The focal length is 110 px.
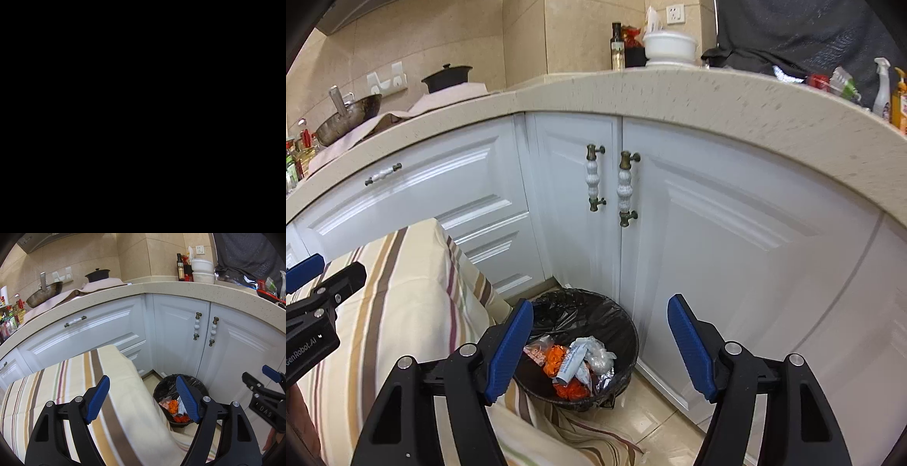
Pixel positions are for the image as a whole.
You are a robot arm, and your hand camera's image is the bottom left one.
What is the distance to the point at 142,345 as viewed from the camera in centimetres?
76.7

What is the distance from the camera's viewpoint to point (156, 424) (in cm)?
17.3

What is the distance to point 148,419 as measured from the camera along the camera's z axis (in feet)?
0.599

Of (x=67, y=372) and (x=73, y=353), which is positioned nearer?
(x=67, y=372)

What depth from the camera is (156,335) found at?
70.0cm

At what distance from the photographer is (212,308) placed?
321 mm

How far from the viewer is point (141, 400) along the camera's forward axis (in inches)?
8.79

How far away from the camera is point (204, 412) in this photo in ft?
0.198

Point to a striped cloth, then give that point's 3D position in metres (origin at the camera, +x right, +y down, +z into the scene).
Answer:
(59, 380), at (-0.292, 0.108, 0.289)

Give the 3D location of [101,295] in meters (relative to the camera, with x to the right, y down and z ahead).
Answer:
(-0.199, -0.252, 0.452)

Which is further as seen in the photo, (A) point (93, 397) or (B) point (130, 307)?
(B) point (130, 307)

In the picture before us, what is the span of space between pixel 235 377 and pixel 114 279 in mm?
865

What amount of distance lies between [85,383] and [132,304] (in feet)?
1.580

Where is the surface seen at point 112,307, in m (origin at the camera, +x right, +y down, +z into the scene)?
(-0.163, -0.217, 0.528)

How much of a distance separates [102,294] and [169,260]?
609mm

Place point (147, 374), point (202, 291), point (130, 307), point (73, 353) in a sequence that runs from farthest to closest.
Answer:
point (147, 374)
point (130, 307)
point (73, 353)
point (202, 291)

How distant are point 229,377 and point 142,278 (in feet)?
2.672

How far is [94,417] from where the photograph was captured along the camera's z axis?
0.215 ft
